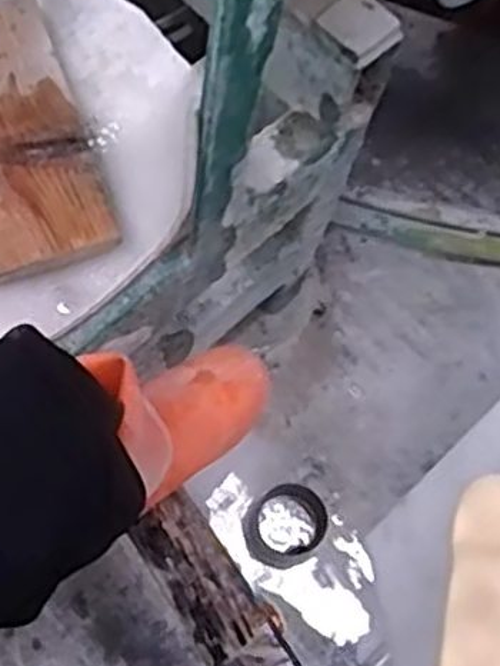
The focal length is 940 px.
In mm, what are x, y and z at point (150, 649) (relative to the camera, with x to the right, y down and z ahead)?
(-110, 348, 1015)

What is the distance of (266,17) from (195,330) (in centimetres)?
45.0

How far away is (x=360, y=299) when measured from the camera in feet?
3.896

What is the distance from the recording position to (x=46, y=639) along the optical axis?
39.41 inches

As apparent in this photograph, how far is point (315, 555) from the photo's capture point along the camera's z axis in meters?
1.053

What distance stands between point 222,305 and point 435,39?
554 mm

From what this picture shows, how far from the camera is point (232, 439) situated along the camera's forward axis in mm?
766

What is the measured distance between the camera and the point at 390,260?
1203 mm

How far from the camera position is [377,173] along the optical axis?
4.023 ft

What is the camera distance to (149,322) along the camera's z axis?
30.89 inches

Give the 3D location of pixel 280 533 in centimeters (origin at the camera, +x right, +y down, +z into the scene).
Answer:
(3.3, 22.8, 106.9)

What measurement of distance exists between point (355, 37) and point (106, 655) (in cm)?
67.8

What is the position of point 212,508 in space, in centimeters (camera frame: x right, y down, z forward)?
(-4.5, 20.2, 107.6)

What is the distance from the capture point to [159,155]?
762 mm

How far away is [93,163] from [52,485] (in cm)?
38.8

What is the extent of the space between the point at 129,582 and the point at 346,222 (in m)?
0.517

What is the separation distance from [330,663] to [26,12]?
72.2 cm

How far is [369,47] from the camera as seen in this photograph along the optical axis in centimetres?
72.1
